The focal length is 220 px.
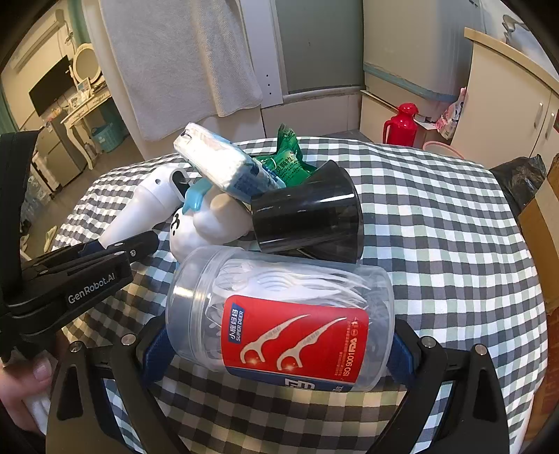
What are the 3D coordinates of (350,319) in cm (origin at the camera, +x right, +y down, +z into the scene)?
(2.4, 2.9, 6.8)

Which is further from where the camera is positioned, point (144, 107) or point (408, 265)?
point (144, 107)

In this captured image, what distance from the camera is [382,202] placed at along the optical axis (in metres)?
0.154

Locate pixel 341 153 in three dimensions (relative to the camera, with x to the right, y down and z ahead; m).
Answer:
(0.058, -0.077, 0.190)

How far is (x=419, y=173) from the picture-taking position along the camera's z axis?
0.167 m

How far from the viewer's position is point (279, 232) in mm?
87

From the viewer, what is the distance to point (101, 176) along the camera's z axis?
25.6cm

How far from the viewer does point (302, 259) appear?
90 mm

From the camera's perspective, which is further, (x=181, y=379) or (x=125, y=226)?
(x=125, y=226)

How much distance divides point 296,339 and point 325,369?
0.016m

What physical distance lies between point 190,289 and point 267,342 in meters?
0.037

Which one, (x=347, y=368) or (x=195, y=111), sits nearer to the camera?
(x=347, y=368)

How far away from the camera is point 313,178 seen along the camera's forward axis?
9.8 cm

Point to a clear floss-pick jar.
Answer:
(283, 314)

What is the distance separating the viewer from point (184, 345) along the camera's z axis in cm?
7.7

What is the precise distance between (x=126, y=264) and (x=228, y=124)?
0.977 metres

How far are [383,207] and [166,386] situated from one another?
7.89 inches

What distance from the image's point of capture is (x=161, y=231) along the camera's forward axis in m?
0.174
